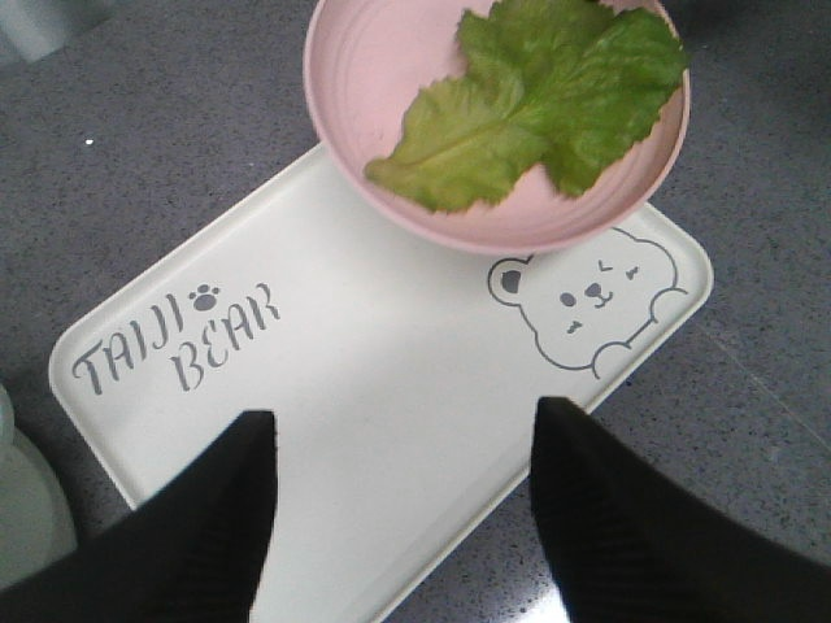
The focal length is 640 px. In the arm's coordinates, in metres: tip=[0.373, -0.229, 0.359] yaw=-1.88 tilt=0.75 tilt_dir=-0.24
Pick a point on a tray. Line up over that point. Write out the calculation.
Tray: pixel (403, 356)
Where the gripper would land: (413, 507)
Offset right in the picture ≈ -0.006 m
Offset up in the picture ≈ 0.091 m
Picture right, in the arm's axes = (cos(yaw), sin(yaw)) = (cos(-1.88), sin(-1.88)) = (-0.304, -0.953)
Picture up, in the arm's axes = (-sin(yaw), cos(yaw)) = (0.953, -0.304)
Move = offset right × picture right + offset up × picture up = -0.006 × (-0.304, -0.953) + 0.091 × (0.953, -0.304) = (0.089, -0.022) m
Target = tip + move = (0.373, -0.229) + (0.089, -0.022) = (0.462, -0.251) m
Length of the move = √(0.089² + (-0.022)²) = 0.092 m
Lined up before the move (within 0.02 m)? 0.092 ≥ 0.02, so no
